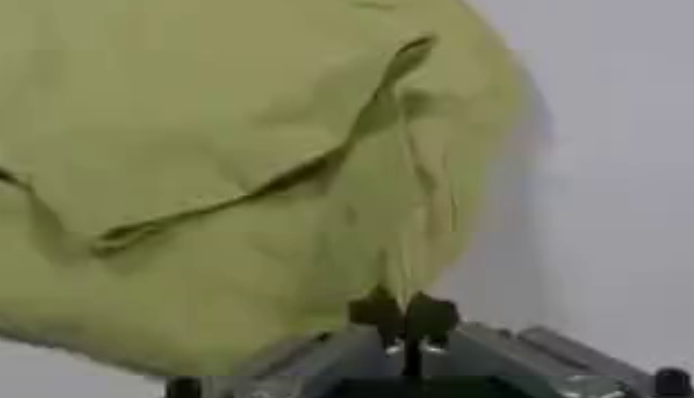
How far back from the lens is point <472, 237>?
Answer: Somewhere near 29.3 cm.
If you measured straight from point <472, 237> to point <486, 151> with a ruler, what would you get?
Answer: Approximately 5.1 cm.
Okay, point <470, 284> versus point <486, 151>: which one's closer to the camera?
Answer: Point <470, 284>, it seems.
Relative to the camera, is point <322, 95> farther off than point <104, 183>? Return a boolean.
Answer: True
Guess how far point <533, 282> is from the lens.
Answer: 27.9 cm or so.
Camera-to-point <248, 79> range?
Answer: 34.2 cm.
